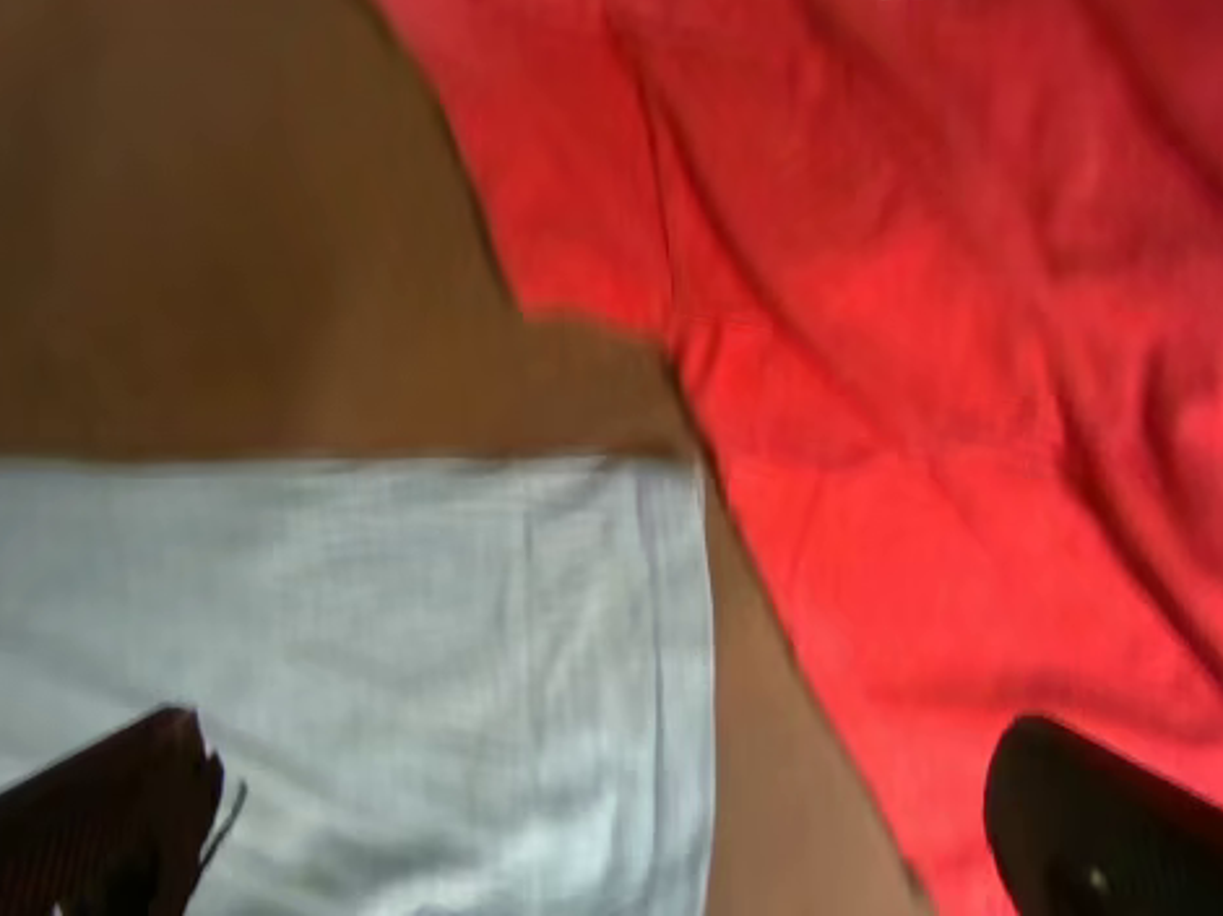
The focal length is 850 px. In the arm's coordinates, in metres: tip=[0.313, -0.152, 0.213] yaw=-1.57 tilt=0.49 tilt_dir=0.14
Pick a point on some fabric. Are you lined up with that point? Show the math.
Fabric: pixel (1003, 222)
Going straight down, the gripper lands at: (645, 573)
Error right in the image ≈ 0.127 m
Error up in the image ≈ 0.127 m
Image right, in the arm's axes = (cos(yaw), sin(yaw)) = (cos(-1.57), sin(-1.57)) = (0.001, -1.000)
Image up, in the arm's axes = (-sin(yaw), cos(yaw)) = (1.000, 0.001)
Move = error right × image right + error up × image up = 0.127 × (0.001, -1.000) + 0.127 × (1.000, 0.001) = (0.127, -0.127) m
Target = tip + move = (0.313, -0.152) + (0.127, -0.127) = (0.440, -0.279) m
Length of the move = √(0.127² + (-0.127)²) = 0.180 m
Lined up (within 0.02 m)? 0.180 ≥ 0.02, so no
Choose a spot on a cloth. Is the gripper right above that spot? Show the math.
Cloth: pixel (425, 625)
Going straight down, the gripper lands at: (645, 573)
Error right in the image ≈ -0.083 m
Error up in the image ≈ -0.021 m
Image right, in the arm's axes = (cos(yaw), sin(yaw)) = (cos(-1.57), sin(-1.57)) = (0.001, -1.000)
Image up, in the arm's axes = (-sin(yaw), cos(yaw)) = (1.000, 0.001)
Move = error right × image right + error up × image up = -0.083 × (0.001, -1.000) + (-0.021) × (1.000, 0.001) = (-0.021, 0.083) m
Target = tip + move = (0.313, -0.152) + (-0.021, 0.083) = (0.292, -0.069) m
Length of the move = √((-0.021)² + 0.083²) = 0.086 m
Lined up (within 0.02 m)? 0.086 ≥ 0.02, so no
